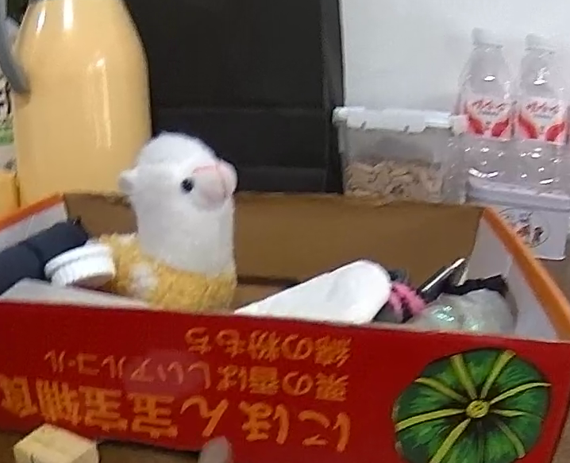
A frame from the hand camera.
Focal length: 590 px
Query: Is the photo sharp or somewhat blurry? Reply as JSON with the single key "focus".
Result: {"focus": "somewhat blurry"}
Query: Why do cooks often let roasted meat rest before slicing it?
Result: Resting helps the meat hold on to more of its juices when it is cut.
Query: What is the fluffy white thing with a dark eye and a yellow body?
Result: A plush toy animal
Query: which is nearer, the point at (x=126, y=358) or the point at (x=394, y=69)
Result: the point at (x=126, y=358)
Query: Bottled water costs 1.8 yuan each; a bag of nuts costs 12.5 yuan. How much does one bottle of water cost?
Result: One bottle of water costs 1.8 yuan.
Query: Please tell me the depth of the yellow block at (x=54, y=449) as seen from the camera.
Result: 21.5 cm
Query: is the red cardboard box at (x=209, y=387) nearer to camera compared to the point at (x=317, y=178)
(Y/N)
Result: Y
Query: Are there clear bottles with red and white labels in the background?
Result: Yes, two clear bottles with red and white labels stand at the back right.
